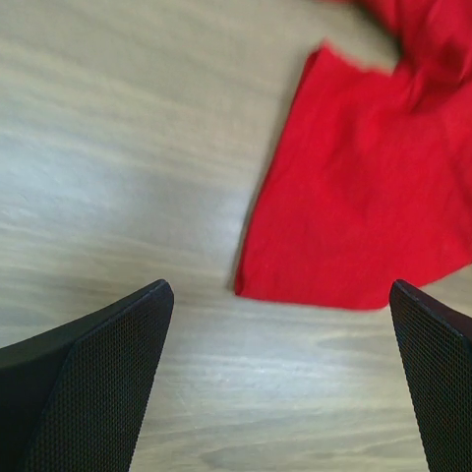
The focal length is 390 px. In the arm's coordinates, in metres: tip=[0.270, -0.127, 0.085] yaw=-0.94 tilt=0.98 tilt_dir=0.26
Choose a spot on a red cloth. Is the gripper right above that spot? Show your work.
Red cloth: pixel (437, 164)
Spot straight below the gripper: (219, 276)
Offset right in the picture: about 0.142 m
Offset up in the picture: about 0.071 m
Picture right, in the arm's axes = (cos(yaw), sin(yaw)) = (cos(-0.94), sin(-0.94)) = (0.590, -0.808)
Picture up, in the arm's axes = (-sin(yaw), cos(yaw)) = (0.808, 0.590)
Move = offset right * picture right + offset up * picture up = 0.142 * (0.590, -0.808) + 0.071 * (0.808, 0.590) = (0.141, -0.073) m
Goal = tip + move = (0.270, -0.127) + (0.141, -0.073) = (0.411, -0.200) m
Distance to move = sqrt(0.141^2 + (-0.073)^2) = 0.159 m
Lined up (within 0.02 m)? 0.159 >= 0.02, so no
